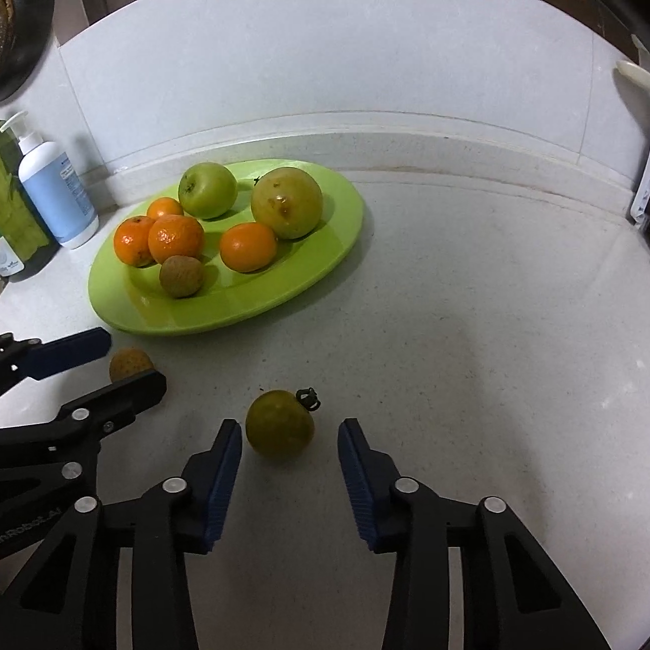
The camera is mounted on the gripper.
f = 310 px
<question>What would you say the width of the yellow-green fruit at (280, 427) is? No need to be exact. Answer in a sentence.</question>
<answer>I'd put it at 0.03 meters.</answer>
